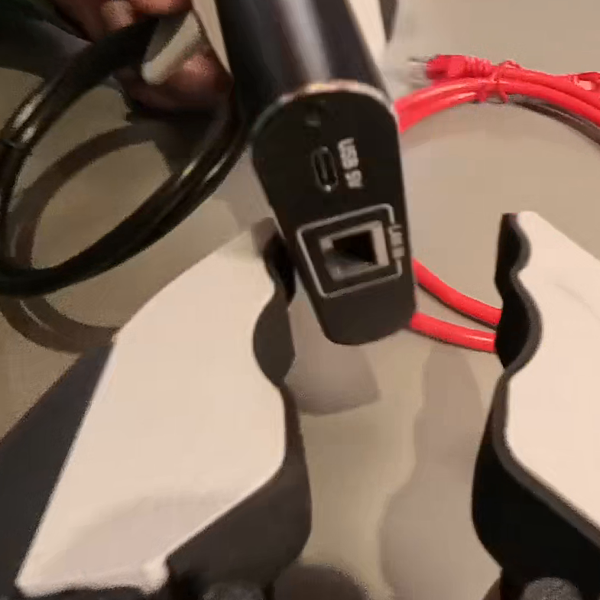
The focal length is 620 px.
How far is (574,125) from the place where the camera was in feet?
0.864

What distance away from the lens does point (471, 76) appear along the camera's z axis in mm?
272

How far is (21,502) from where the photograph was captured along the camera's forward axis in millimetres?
77

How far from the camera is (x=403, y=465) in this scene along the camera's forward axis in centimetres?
18.6

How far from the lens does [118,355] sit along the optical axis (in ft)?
0.316

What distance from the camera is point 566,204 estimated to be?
23.7 centimetres

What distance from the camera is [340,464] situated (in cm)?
18.9
